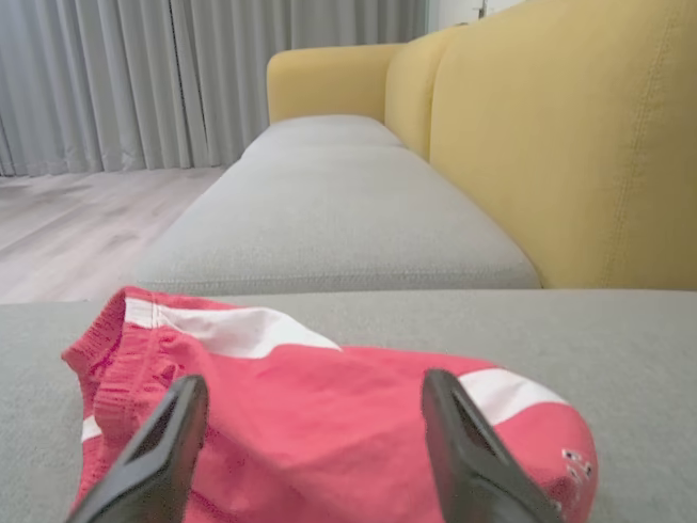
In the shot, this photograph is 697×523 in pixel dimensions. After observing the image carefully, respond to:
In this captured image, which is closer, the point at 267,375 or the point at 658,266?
the point at 267,375

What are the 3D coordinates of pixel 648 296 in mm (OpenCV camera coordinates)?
(272, 33, 500)

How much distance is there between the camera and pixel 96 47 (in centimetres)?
361.0

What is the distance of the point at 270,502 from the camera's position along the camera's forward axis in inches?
7.20

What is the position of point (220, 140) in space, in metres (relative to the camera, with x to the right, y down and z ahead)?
(-0.909, -0.843, 3.831)

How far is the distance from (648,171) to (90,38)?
386.5cm

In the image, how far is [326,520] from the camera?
0.558 feet

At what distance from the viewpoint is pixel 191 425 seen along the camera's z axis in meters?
0.09

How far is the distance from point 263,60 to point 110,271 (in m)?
2.39

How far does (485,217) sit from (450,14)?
232.0cm

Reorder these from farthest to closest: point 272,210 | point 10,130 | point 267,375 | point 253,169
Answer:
1. point 10,130
2. point 253,169
3. point 272,210
4. point 267,375

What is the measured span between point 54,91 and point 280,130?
7.657 feet

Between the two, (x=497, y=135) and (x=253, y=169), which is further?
(x=253, y=169)

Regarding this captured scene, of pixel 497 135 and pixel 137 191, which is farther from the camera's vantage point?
pixel 137 191

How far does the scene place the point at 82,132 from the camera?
376.7 cm

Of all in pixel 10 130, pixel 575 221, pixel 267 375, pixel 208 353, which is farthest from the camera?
pixel 10 130

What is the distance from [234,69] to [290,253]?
3338mm

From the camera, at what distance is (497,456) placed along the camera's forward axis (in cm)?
8.1

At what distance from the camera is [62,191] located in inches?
123.72

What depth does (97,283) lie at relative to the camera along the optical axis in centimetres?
164.1

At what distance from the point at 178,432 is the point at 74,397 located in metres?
0.27

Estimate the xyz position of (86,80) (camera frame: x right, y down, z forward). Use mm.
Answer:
(-1784, -1227, 3669)

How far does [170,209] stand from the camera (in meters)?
2.60
